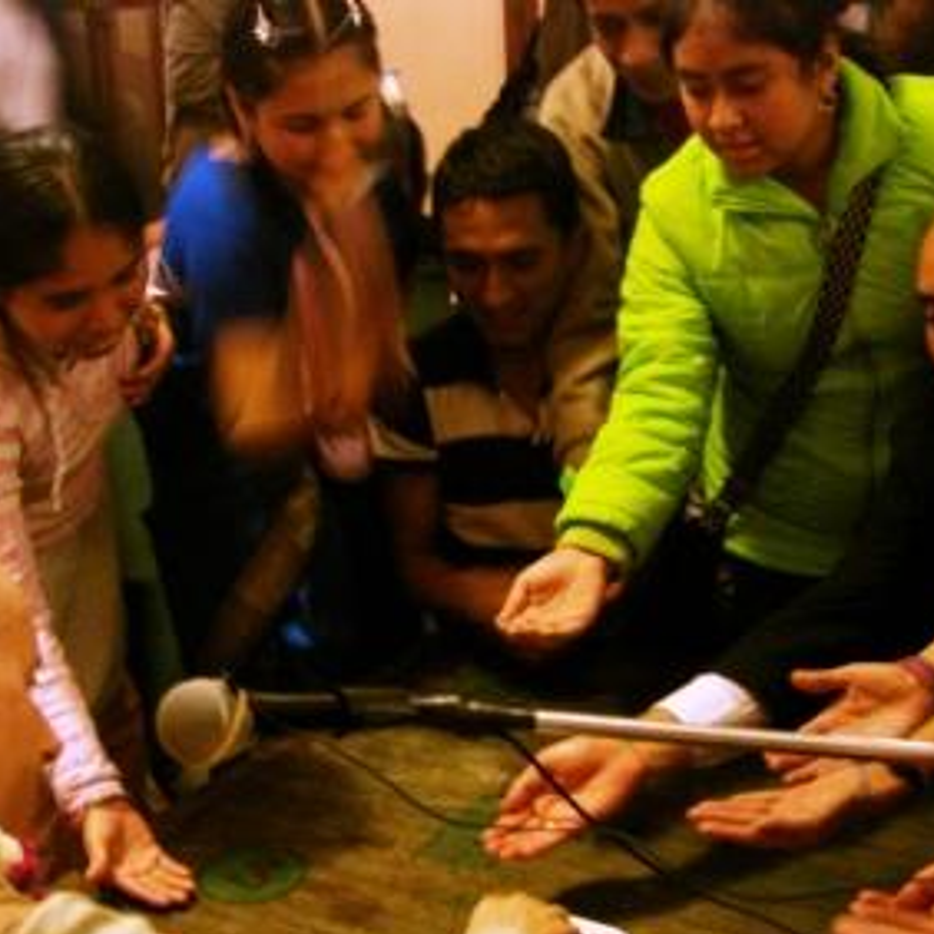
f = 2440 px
[request] What's the length of the vector from the man with short hair located at <919, 518> to the dark-haired woman located at <28, 435> in metres?
[reply] 0.80 metres
[request] If I'm looking through this camera, how far away is the man with short hair located at <919, 518> in metres?
[reply] 2.20 metres
[request] Guess how far the microphone windscreen is from the lens. Answer in metres.
[reply] 1.83 metres
[request] The dark-haired woman located at <28, 435> or the microphone stand: which one is farther away from the camera?
[reply] the dark-haired woman
